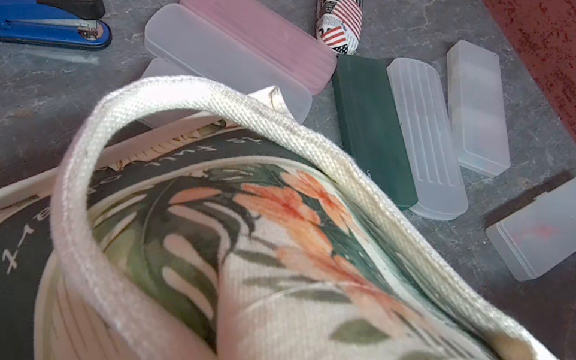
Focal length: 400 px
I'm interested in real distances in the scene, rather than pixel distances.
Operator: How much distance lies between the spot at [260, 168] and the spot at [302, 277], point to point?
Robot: Close to 6 cm.
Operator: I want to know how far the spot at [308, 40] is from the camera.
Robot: It's 55 cm away.
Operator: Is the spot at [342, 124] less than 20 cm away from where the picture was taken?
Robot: No
